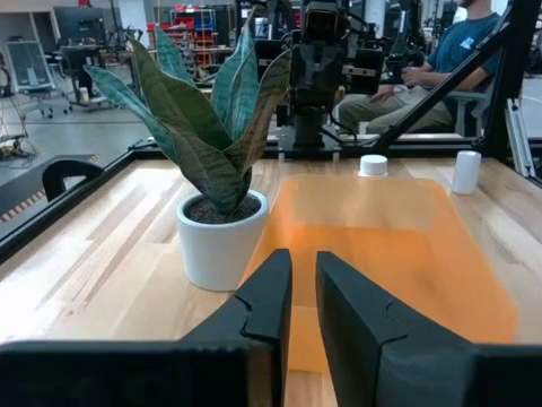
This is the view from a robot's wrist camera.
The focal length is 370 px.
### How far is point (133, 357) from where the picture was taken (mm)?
Close to 35 mm.

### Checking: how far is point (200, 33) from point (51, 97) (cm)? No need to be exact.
Roughly 197 cm.

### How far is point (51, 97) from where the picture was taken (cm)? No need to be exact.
Around 443 cm.

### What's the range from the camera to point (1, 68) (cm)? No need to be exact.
Roughly 347 cm.

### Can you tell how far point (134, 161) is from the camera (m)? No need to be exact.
Its depth is about 0.72 m.

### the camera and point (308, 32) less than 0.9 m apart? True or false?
true

